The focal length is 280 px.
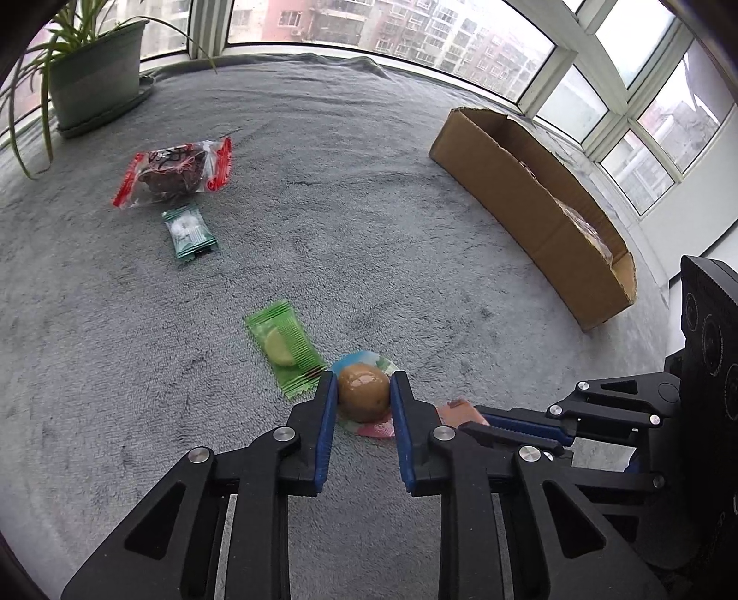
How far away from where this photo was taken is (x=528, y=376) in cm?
17.4

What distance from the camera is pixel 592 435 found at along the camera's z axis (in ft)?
0.338

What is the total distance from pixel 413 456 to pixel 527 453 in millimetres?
33

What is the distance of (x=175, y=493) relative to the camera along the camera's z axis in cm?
4.8

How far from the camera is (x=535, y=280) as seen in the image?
0.226 meters

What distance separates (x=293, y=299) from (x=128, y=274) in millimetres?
103

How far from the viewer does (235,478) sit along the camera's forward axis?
0.060 m

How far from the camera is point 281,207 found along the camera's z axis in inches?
6.91

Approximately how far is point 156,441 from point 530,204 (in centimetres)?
30.9

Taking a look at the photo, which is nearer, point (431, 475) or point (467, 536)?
point (467, 536)

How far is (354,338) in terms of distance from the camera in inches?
5.87

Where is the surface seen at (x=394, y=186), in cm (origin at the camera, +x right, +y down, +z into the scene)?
(2.6, -10.1, 22.2)

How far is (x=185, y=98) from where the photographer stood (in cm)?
21.6

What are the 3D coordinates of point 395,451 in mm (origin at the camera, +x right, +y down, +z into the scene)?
(15, 71, 127)

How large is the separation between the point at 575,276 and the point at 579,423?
0.156 m

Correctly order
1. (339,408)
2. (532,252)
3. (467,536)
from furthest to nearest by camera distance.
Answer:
(532,252), (339,408), (467,536)

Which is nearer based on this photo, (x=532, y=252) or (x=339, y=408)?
(x=339, y=408)
